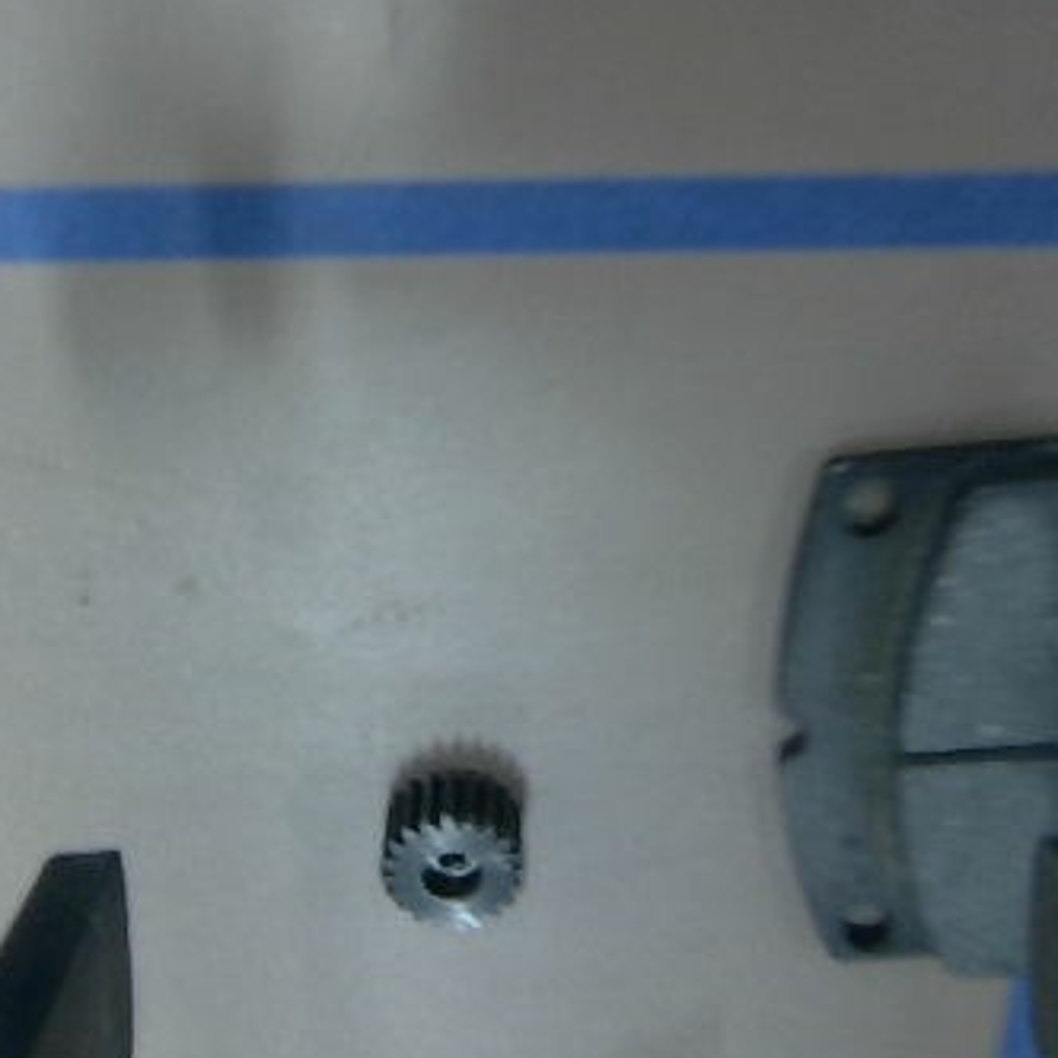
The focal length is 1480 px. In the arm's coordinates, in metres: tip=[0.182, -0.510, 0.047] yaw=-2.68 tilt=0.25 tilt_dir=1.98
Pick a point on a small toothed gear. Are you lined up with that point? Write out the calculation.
Small toothed gear: at (457, 820)
Where the gripper would land: (547, 608)
Gap right in the image ≈ -0.014 m
Gap up in the image ≈ -0.031 m
Image right, in the arm's axes = (cos(yaw), sin(yaw)) = (cos(-2.68), sin(-2.68)) = (-0.895, -0.445)
Image up, in the arm's axes = (-sin(yaw), cos(yaw)) = (0.445, -0.895)
Move = gap right · image right + gap up · image up = -0.014 · (-0.895, -0.445) + (-0.031) · (0.445, -0.895) = (-0.001, 0.034) m
Goal = tip + move = (0.182, -0.510) + (-0.001, 0.034) = (0.181, -0.476) m
Distance to move = √((-0.001)² + 0.034²) = 0.034 m
Lined up (within 0.02 m)? 0.034 ≥ 0.02, so no
